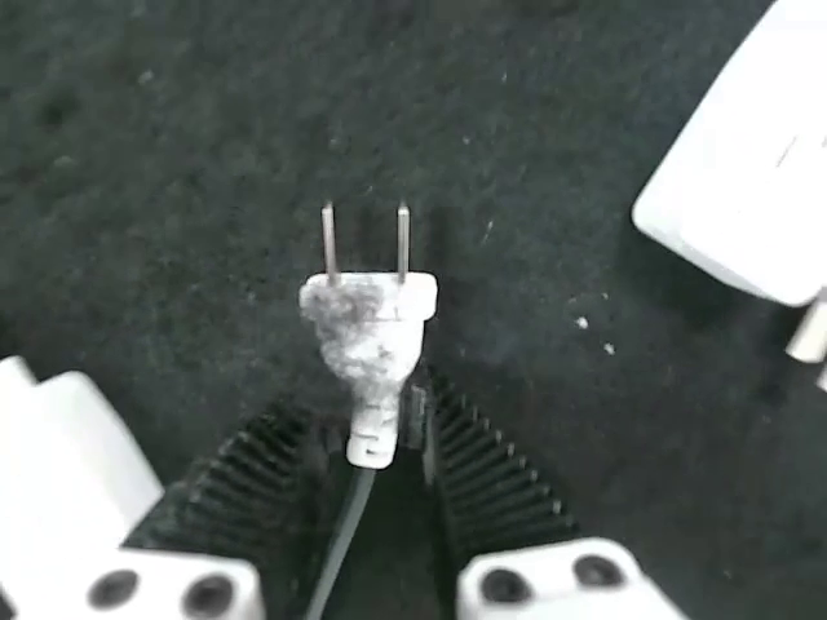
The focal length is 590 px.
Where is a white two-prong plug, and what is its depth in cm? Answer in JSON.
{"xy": [368, 317], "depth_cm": 10.6}
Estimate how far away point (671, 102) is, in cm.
11.0
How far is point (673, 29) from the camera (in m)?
0.11
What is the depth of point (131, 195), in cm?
11.0
